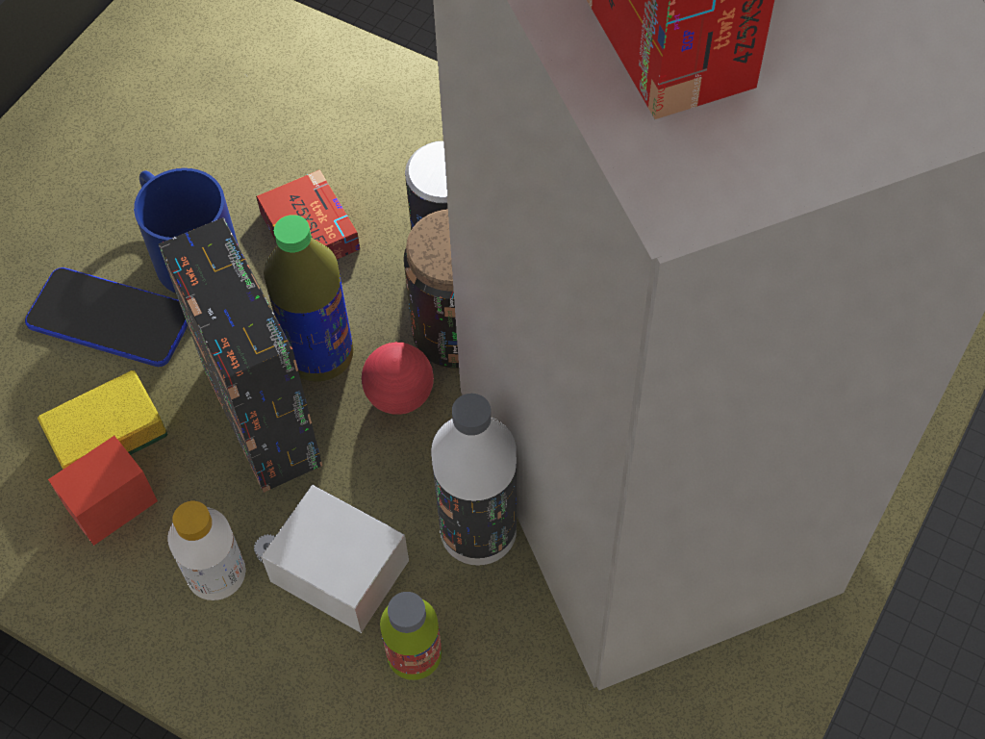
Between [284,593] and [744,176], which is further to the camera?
[284,593]

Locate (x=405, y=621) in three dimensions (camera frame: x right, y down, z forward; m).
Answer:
(-0.069, 0.199, 1.154)

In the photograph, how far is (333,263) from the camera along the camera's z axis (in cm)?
127.9

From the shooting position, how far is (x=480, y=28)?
85.1cm

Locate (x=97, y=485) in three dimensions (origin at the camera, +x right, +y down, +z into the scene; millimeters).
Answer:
(-343, 101, 1267)

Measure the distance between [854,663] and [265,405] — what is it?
0.543 metres

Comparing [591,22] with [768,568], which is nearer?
[591,22]

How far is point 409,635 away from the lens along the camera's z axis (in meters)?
1.165

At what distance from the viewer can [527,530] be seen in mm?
1282

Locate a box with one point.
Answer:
[243,352]

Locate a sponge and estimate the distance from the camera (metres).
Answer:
(104, 420), 1.330 metres

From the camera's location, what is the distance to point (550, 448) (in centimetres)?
106.6

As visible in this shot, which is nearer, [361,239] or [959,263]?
[959,263]

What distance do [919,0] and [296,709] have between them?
2.514 ft

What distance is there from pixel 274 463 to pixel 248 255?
0.265 meters

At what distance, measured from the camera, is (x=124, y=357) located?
1402 millimetres

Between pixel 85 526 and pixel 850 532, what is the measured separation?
650 mm

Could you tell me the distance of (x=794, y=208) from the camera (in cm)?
70.5

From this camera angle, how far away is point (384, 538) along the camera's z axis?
4.069 ft
